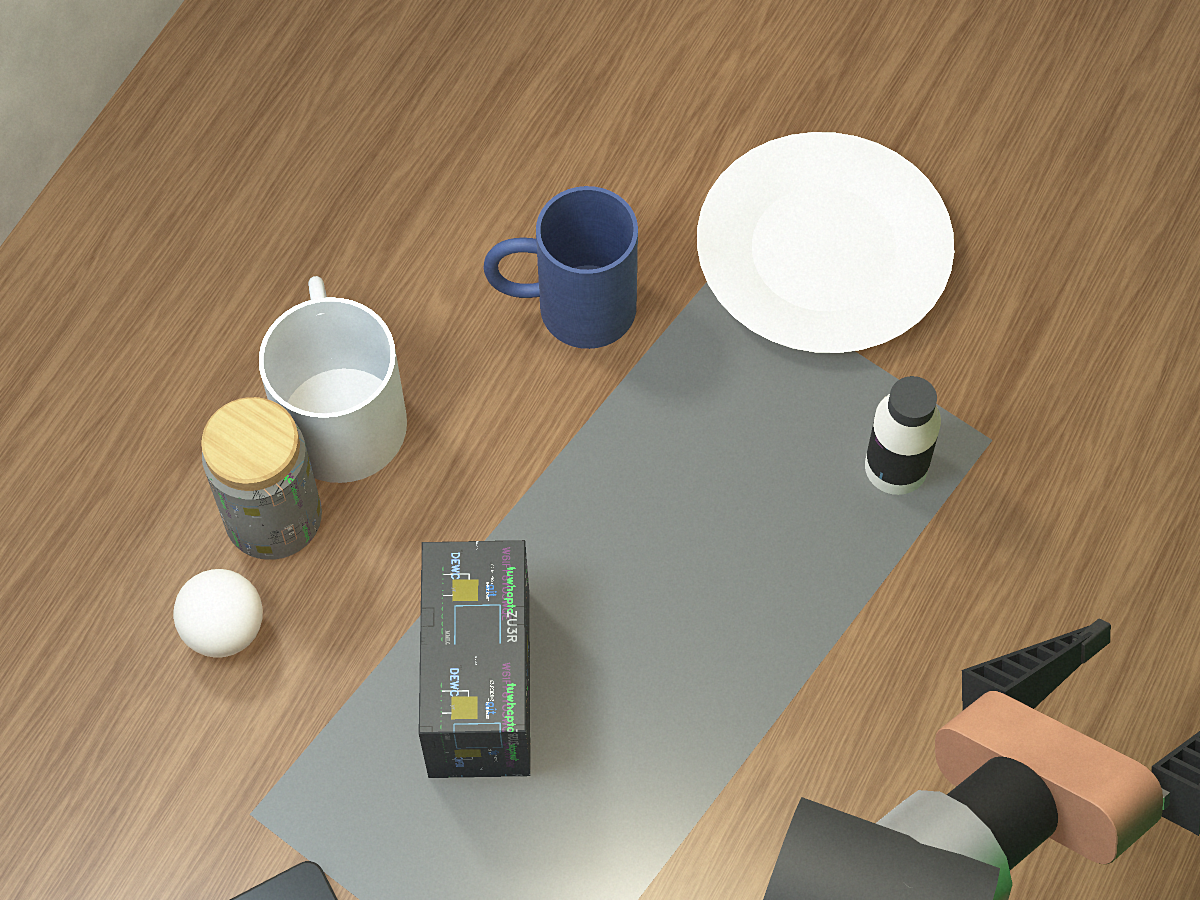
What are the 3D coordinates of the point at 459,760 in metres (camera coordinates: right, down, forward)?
(-0.087, 0.193, 1.476)

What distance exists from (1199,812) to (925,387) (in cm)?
35.3

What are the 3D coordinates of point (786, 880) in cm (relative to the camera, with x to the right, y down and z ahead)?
(9.4, 21.6, 119.2)

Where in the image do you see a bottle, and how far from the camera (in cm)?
(903, 437), 152.4 cm

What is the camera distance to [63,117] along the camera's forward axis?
168.4 centimetres

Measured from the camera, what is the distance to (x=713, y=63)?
5.735 ft

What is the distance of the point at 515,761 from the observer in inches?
58.27

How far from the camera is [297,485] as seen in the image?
4.920ft

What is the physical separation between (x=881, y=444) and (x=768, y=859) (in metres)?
0.28

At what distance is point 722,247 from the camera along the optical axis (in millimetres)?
1665

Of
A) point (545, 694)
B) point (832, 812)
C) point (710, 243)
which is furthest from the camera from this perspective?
point (710, 243)

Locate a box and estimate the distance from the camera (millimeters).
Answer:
(475, 659), 1451 millimeters

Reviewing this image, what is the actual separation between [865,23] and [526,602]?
1.808 ft

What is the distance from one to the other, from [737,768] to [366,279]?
0.44 m

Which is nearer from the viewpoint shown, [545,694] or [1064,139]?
[545,694]

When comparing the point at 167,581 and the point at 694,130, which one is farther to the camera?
the point at 694,130

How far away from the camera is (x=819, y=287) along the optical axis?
5.443 feet

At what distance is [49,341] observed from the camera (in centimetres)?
164.8

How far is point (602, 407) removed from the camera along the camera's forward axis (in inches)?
63.89
